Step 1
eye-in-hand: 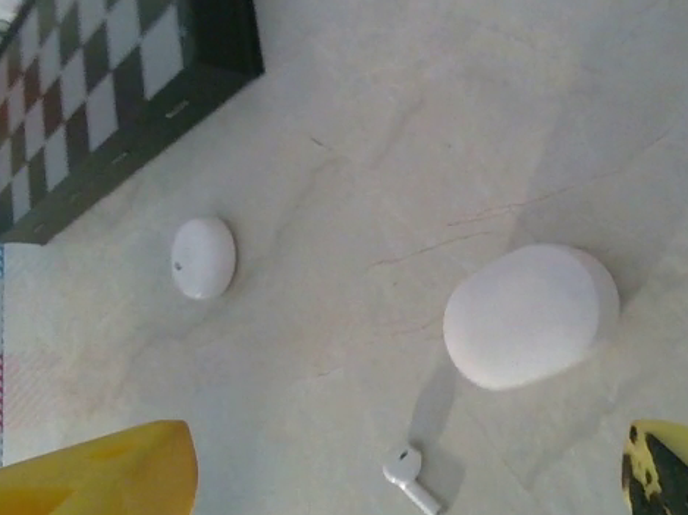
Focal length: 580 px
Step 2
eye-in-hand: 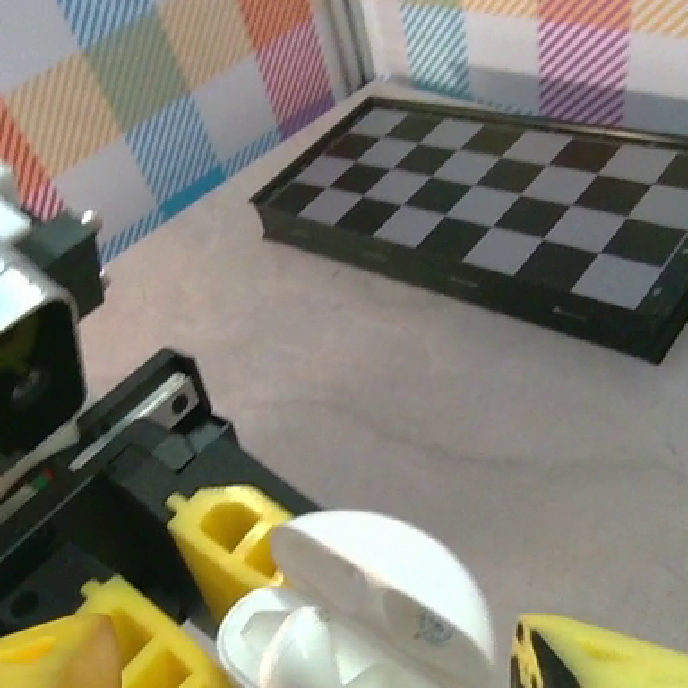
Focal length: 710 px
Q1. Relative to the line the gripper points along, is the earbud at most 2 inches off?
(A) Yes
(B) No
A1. A

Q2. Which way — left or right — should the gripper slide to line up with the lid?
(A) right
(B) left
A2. A

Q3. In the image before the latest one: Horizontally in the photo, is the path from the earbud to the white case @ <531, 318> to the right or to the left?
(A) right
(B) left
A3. A

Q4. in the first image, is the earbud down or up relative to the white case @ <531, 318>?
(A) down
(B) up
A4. A

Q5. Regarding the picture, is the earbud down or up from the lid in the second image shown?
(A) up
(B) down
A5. B

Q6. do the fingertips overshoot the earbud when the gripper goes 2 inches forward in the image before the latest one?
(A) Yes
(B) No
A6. B

